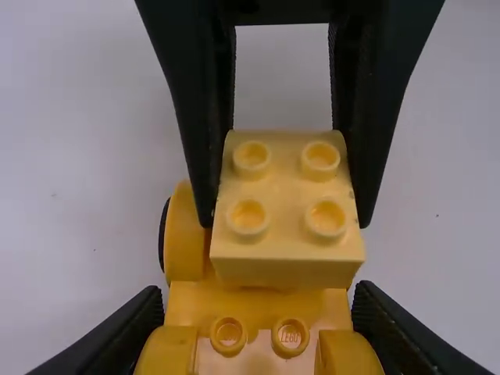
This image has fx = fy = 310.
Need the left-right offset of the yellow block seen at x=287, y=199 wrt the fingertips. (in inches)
Right by 0.3 inches.
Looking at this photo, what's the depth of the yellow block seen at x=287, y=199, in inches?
Roughly 2.9 inches.
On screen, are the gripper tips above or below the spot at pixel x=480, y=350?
Above.
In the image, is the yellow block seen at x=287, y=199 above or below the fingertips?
Above.
